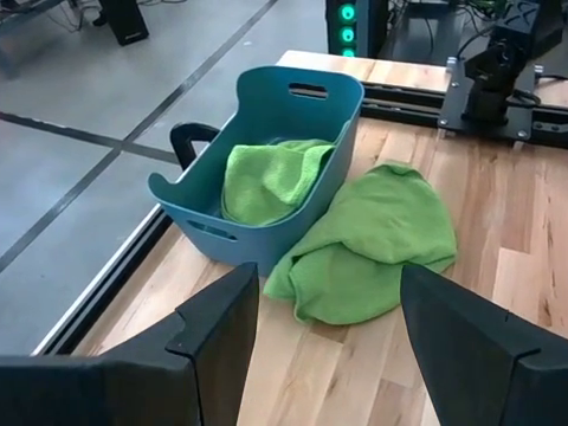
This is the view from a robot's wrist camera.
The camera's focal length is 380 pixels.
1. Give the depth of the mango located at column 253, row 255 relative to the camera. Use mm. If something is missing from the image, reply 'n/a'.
n/a
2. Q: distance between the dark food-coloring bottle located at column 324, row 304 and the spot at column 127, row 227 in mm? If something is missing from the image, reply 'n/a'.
n/a
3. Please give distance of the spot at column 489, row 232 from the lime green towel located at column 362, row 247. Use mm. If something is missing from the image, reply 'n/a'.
173 millimetres
